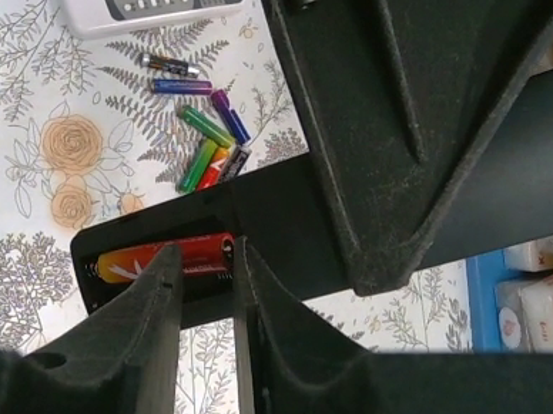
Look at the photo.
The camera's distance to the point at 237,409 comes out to 40.2 cm.
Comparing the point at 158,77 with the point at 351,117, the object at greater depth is the point at 158,77.
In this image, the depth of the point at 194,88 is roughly 38.9 cm.
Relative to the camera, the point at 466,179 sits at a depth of 13.8 cm.
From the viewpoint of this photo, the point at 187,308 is 15.7 cm away.
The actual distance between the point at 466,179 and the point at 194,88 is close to 28.2 cm.
